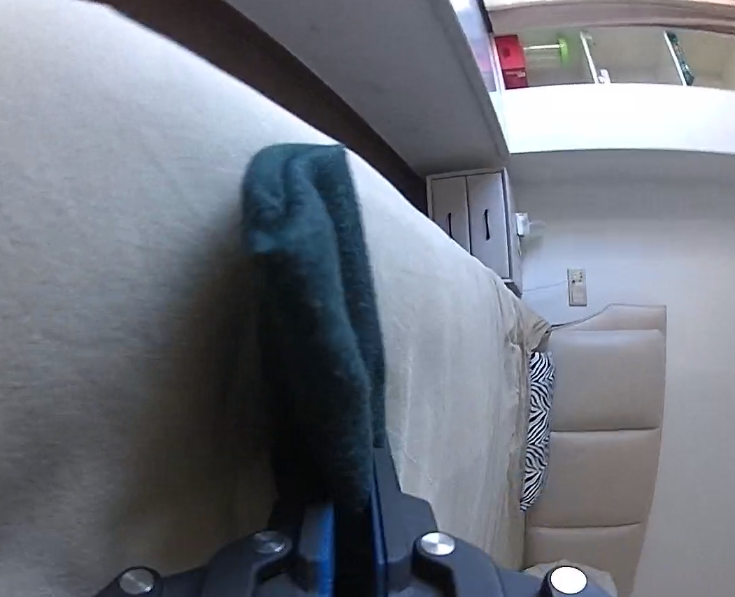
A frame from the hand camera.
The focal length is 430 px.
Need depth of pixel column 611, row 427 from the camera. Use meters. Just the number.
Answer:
1.567
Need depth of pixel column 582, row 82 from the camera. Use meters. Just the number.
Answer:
1.684
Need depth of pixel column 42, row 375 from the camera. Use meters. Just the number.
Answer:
0.070
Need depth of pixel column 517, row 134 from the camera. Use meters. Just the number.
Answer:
1.678
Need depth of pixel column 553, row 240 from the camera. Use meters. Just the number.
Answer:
1.894
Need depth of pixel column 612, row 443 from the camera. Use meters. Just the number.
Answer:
1.556
